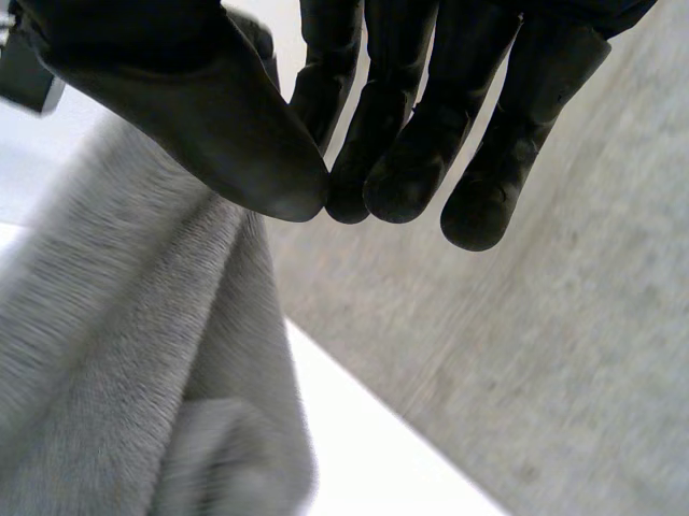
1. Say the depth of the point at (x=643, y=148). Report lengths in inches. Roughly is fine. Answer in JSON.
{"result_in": 25}
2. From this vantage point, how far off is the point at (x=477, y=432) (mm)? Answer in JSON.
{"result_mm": 701}
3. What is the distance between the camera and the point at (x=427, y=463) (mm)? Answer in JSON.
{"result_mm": 674}
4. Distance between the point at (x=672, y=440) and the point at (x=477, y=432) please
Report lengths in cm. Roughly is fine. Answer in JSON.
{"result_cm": 26}
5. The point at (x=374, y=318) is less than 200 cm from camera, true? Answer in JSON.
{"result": true}
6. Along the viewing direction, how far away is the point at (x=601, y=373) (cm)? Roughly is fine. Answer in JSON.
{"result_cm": 62}
